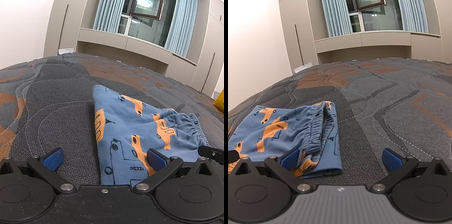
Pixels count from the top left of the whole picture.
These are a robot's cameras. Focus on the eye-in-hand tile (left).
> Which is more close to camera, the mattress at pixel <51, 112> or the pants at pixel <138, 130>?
the pants
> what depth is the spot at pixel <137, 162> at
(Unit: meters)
approximately 0.132 m
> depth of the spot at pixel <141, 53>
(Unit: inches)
approximately 64.6 in
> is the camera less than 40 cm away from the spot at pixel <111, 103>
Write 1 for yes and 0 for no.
1
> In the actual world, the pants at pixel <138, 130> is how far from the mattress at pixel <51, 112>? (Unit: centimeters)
approximately 15.4 cm
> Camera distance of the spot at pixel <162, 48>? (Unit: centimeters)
approximately 157.5 cm
